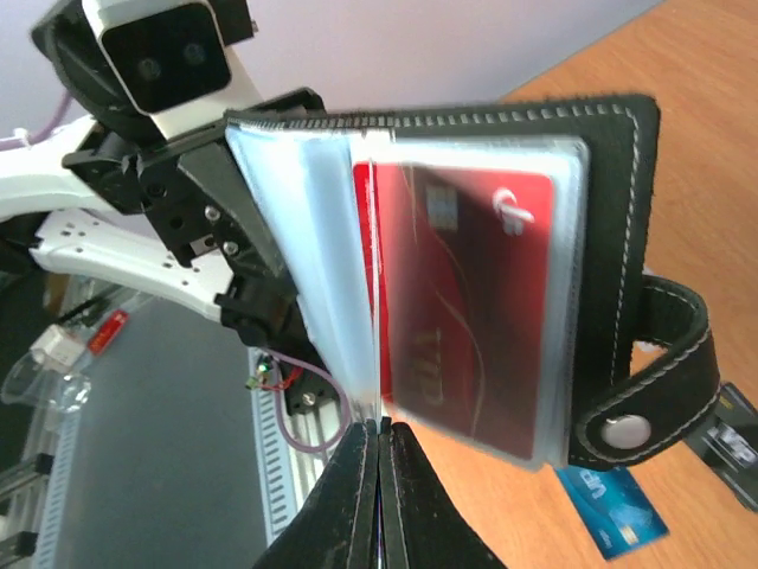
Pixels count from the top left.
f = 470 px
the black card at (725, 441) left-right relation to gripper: right
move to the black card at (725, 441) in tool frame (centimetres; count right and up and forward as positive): (27.4, -20.1, 20.4)
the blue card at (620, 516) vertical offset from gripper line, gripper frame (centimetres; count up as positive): -25.8
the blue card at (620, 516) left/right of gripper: right
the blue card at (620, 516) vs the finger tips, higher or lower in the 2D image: lower
